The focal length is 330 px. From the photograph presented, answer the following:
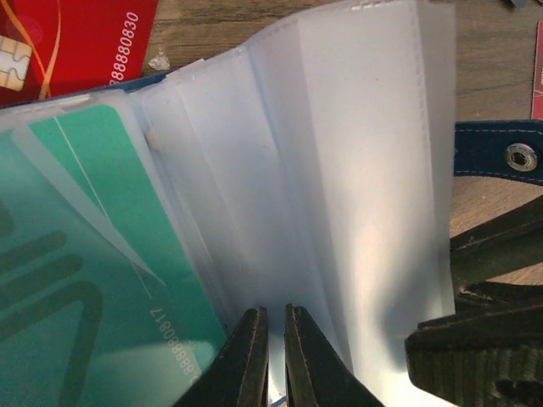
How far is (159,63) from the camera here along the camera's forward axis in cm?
8.7

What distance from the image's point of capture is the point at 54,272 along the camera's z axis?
6.8 centimetres

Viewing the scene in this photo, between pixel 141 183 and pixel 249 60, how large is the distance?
36mm

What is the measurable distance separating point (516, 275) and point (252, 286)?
0.137 meters

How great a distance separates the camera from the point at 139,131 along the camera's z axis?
0.075 meters

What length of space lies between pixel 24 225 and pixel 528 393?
0.333ft

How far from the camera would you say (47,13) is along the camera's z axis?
0.076 m

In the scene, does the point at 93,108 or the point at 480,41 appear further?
the point at 480,41

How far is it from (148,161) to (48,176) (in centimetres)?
2.0

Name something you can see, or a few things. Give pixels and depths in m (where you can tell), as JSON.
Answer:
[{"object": "red card", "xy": [68, 42], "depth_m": 0.078}, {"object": "clear sleeve", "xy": [339, 170]}, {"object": "teal card", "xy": [93, 254], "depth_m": 0.071}]

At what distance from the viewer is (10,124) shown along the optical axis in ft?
0.207

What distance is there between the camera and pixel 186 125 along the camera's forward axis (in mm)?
77

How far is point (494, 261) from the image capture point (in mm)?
75

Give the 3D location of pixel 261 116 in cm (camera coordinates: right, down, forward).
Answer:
(-0.3, -2.0, 7.4)

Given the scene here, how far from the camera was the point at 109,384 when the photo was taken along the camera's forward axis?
2.93 inches

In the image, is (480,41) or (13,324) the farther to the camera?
(480,41)

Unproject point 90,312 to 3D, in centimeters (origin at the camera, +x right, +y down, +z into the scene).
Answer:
(-4.0, 2.3, 7.2)

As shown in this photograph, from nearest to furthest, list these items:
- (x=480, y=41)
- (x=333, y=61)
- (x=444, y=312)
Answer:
(x=333, y=61) → (x=444, y=312) → (x=480, y=41)
